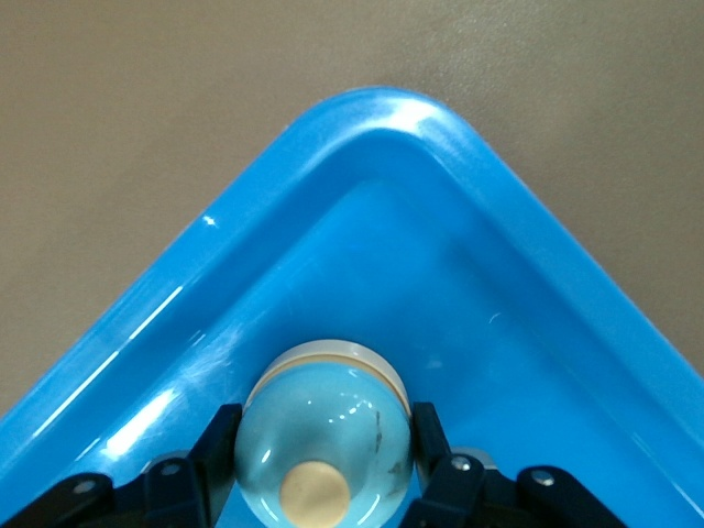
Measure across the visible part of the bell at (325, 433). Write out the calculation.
True size ≈ 5.3 cm
Opposite edges: (238, 433), (410, 433)
Size in pixels = 410 - 238 = 172 px
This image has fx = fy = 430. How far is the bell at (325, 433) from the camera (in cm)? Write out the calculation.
Distance from the camera = focal length * true size / size in pixels = 430 * 5.3 / 172 = 13.2 cm
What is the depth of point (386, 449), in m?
0.12
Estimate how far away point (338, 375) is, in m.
0.13
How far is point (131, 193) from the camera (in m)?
0.16
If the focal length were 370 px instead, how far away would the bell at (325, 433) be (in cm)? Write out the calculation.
Distance from the camera = focal length * true size / size in pixels = 370 * 5.3 / 172 = 11.4 cm
